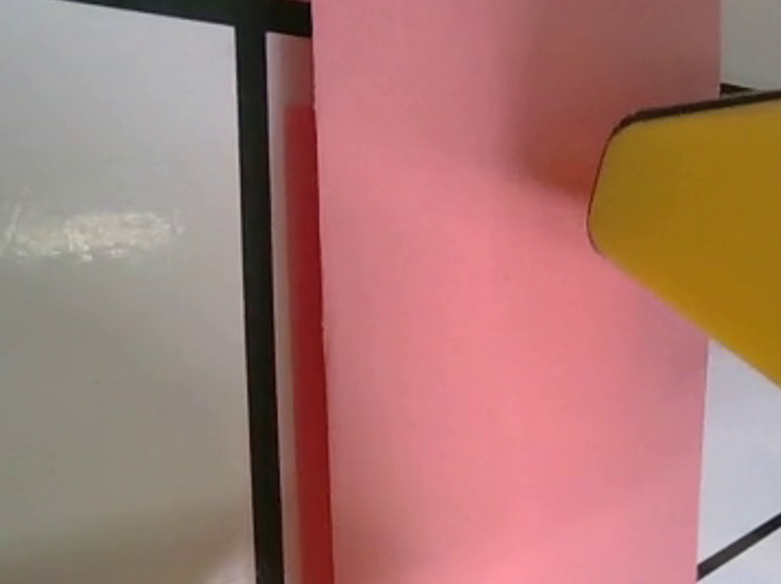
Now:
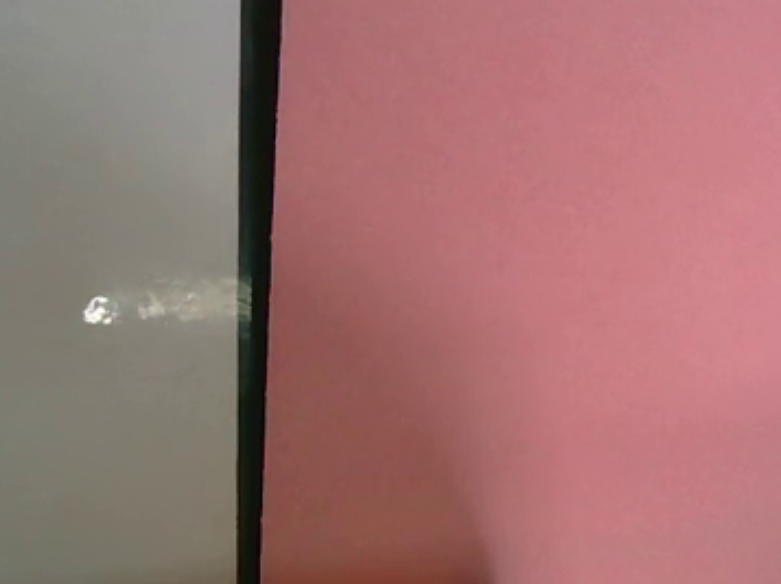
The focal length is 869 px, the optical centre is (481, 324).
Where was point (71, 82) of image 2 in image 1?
out of view
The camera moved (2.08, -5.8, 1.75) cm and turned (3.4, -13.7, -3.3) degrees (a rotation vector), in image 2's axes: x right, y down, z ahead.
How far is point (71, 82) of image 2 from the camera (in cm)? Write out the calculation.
Same point in image 1: out of view, so can't triangulate
Depth by eye ≈ 6.8 cm
